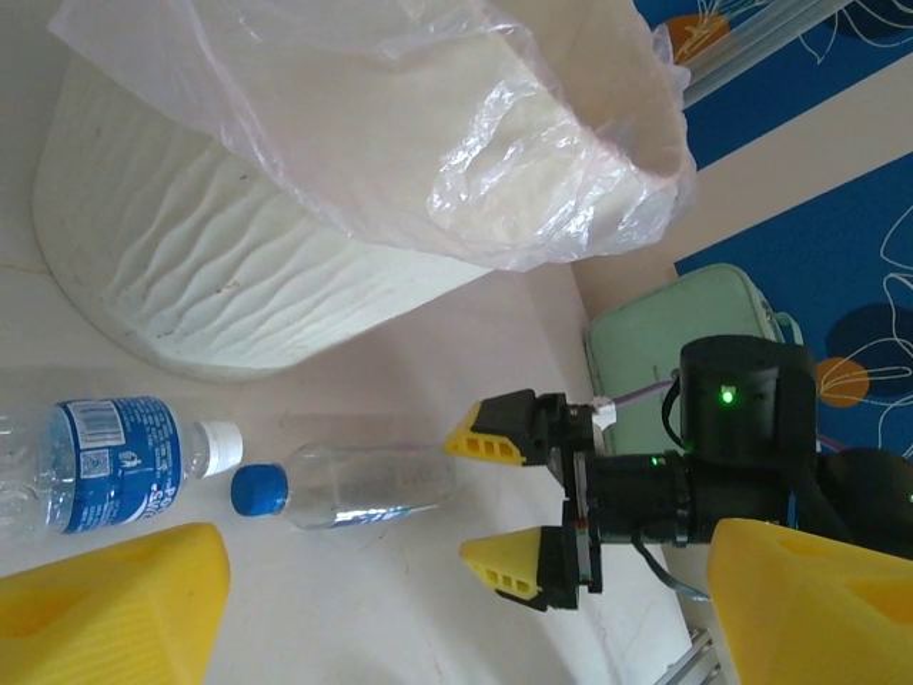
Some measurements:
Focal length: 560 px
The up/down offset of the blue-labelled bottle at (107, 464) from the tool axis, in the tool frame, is 0.09 m down.
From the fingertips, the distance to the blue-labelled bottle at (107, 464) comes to 0.23 m.
